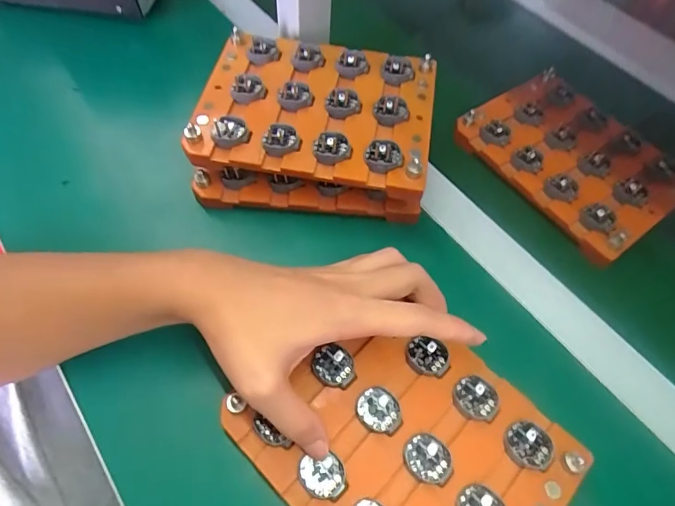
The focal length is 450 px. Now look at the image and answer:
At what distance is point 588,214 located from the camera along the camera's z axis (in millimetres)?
380

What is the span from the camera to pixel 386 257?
0.991 ft

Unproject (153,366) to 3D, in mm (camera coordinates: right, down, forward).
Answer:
(-135, 83, 326)

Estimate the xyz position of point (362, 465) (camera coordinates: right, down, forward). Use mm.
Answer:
(15, 126, 264)

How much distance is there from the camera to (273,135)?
1.102 ft

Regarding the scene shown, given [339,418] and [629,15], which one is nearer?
[339,418]

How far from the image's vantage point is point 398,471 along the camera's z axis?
0.264m

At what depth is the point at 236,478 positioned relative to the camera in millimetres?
357

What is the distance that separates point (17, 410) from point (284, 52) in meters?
0.365

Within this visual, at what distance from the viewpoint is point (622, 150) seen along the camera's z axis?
1.394 feet

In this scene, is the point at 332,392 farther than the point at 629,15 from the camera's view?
No

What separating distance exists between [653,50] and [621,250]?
81.5 cm

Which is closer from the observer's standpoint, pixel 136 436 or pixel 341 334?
pixel 341 334

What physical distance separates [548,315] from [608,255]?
2.89 inches

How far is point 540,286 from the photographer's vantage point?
36.5 centimetres

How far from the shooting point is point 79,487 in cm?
35.4

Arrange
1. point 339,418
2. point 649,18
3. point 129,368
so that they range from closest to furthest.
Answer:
point 339,418 < point 129,368 < point 649,18

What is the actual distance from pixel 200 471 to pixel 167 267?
0.622ft

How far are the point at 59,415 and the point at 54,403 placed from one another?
0.43 inches

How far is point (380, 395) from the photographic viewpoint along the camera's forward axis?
0.281 meters

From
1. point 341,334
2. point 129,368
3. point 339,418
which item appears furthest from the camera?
point 129,368

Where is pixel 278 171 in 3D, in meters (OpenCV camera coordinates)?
(-0.044, -0.061, 0.333)

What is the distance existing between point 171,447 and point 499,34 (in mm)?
1423
